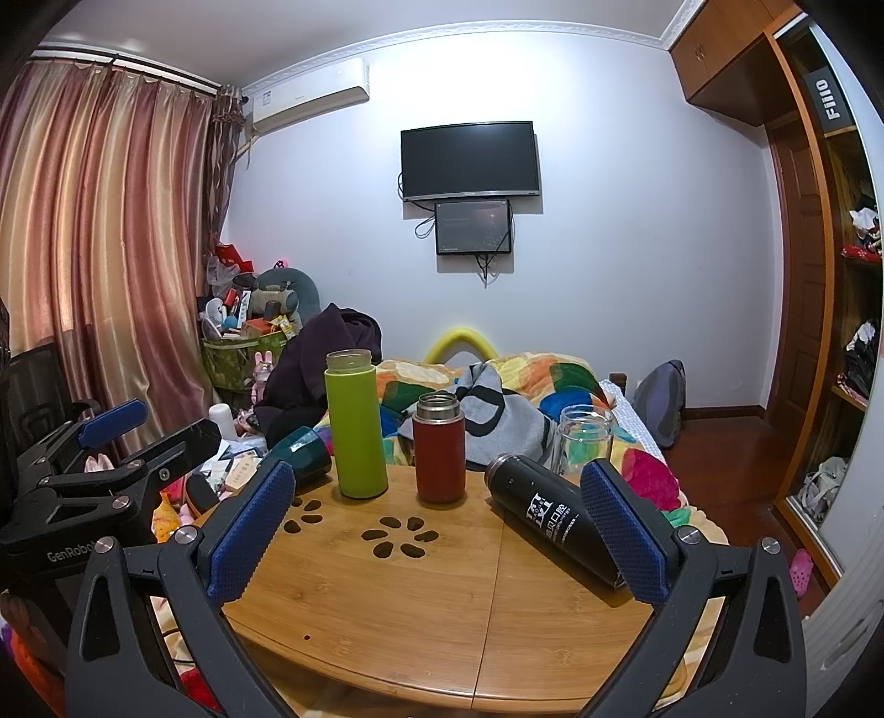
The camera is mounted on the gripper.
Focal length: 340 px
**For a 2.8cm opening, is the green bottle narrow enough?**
No

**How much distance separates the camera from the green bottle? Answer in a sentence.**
The green bottle sits about 38.2cm away.

